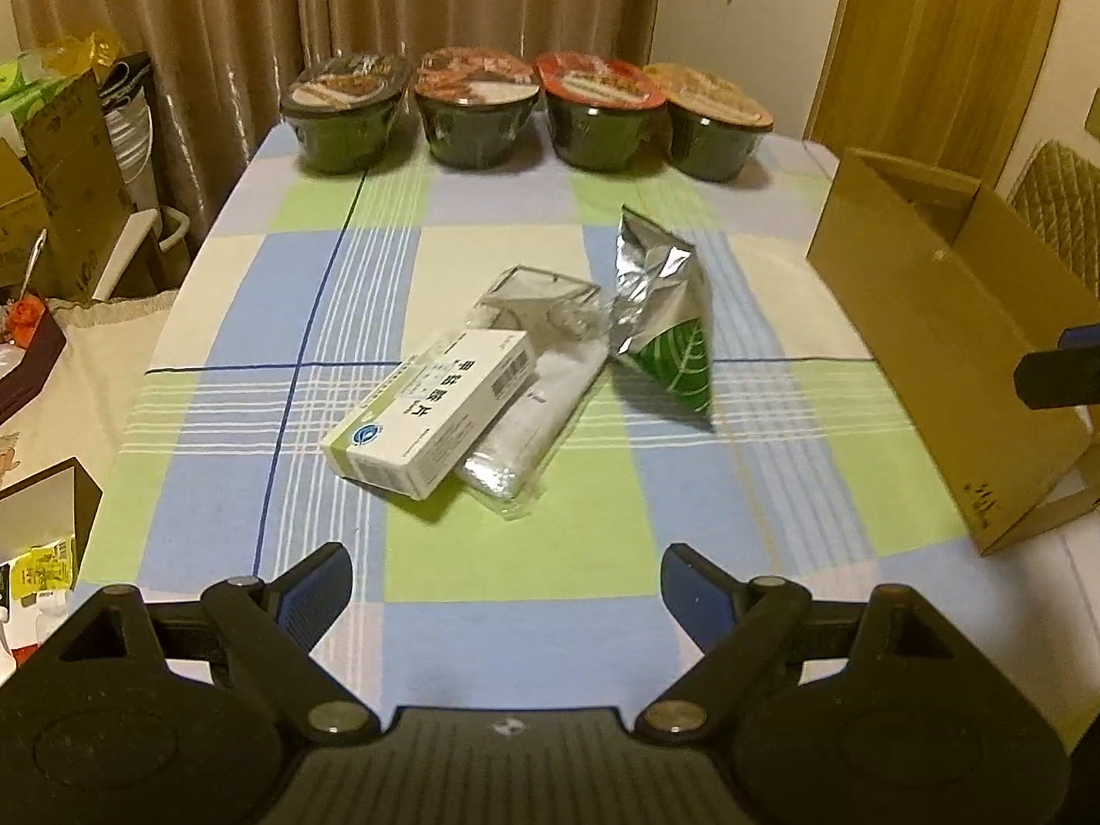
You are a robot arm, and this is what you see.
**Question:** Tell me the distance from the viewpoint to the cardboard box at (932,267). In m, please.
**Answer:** around 0.326 m

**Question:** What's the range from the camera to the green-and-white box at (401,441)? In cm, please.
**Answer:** around 29.4 cm

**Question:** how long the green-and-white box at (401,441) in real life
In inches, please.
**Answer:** around 5.0 in

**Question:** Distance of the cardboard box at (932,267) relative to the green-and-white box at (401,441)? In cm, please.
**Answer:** around 38.6 cm

